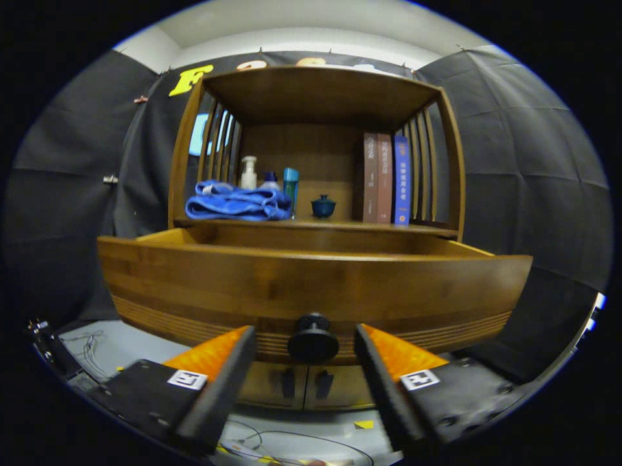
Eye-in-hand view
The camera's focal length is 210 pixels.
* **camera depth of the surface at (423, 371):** 62 millimetres
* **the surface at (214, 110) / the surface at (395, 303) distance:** 581 millimetres
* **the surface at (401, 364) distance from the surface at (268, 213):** 293 millimetres
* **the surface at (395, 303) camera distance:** 170 millimetres
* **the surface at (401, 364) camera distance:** 79 millimetres
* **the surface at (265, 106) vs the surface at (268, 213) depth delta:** 168 millimetres
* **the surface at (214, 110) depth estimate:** 405 millimetres
